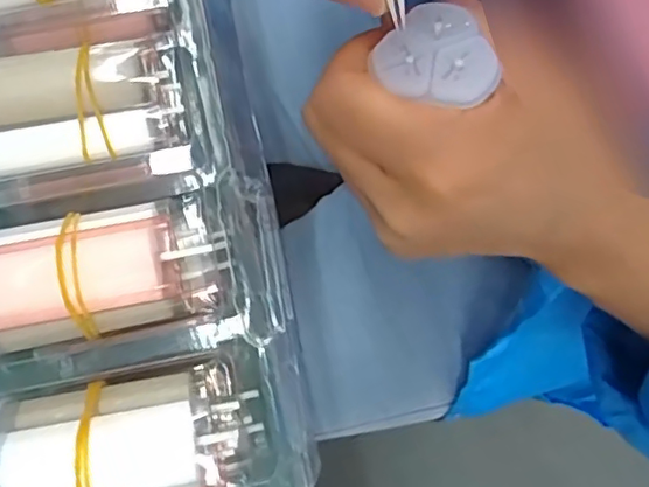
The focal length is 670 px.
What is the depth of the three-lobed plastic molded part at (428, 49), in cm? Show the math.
Edge pixels: (370, 65), (500, 65)
Actual size ~ 3.9 cm
Apparent size = 500 - 370 = 130 px
Depth = focal length * actual size / apparent size = 670 * 3.9 / 130 = 20.1 cm
